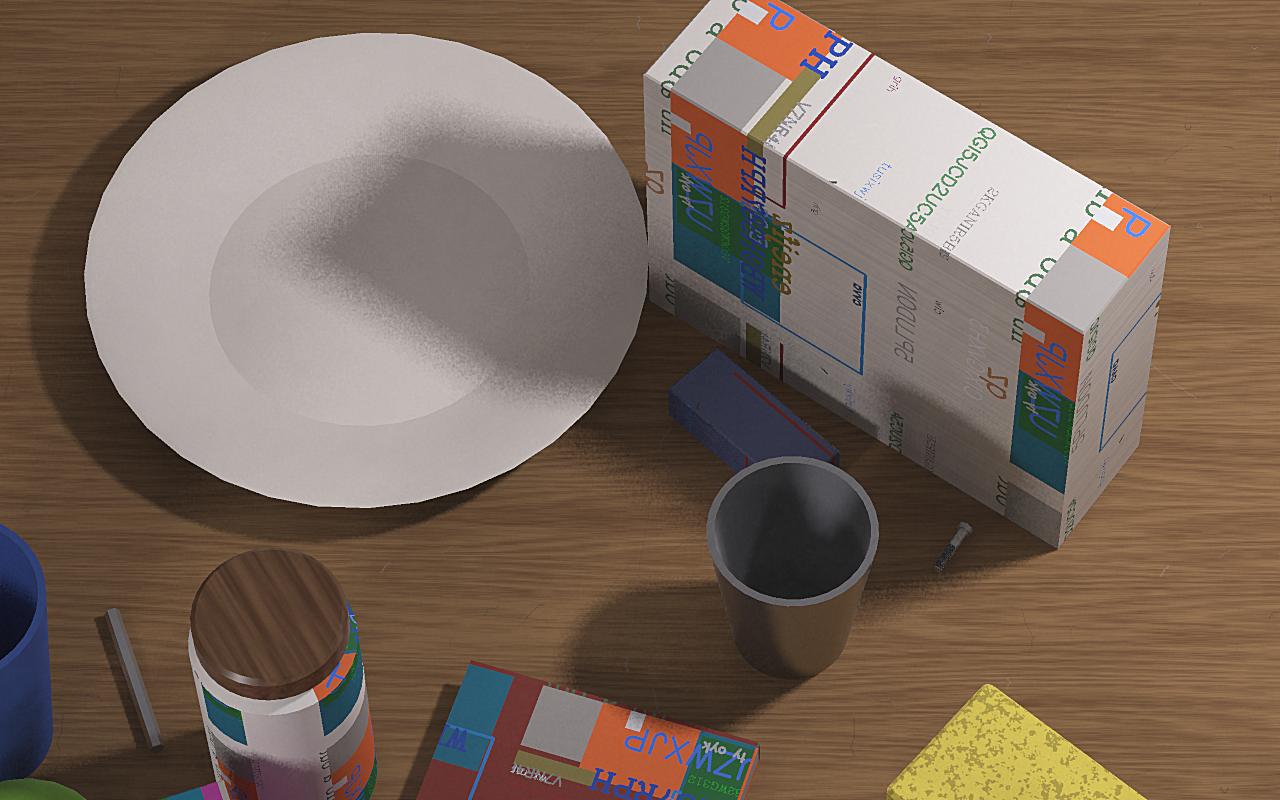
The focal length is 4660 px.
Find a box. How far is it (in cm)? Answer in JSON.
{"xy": [900, 260], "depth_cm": 178.3}
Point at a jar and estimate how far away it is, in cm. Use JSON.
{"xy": [282, 680], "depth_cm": 170.2}
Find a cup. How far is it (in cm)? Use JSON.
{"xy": [792, 561], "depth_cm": 186.0}
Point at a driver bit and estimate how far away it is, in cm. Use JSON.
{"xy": [134, 680], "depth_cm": 184.9}
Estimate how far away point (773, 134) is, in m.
1.786
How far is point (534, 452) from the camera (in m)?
1.879
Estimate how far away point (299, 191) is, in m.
1.969
